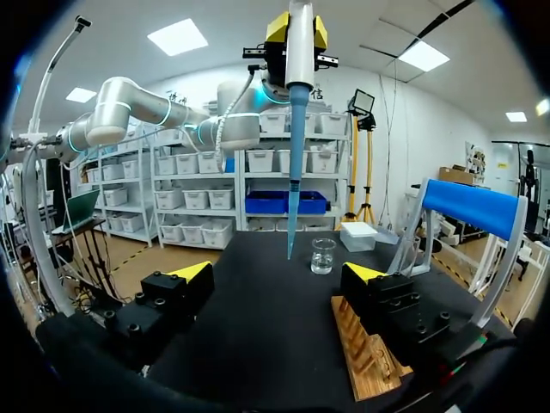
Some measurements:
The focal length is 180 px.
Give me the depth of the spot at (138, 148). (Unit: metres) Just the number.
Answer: 1.8
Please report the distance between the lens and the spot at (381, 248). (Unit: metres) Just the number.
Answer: 0.6
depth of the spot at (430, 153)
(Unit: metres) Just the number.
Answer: 2.2
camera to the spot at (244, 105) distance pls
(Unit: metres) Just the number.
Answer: 0.4
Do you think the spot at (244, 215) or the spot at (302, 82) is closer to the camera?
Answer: spot at (302, 82)
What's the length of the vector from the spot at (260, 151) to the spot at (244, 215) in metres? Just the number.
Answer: 0.7
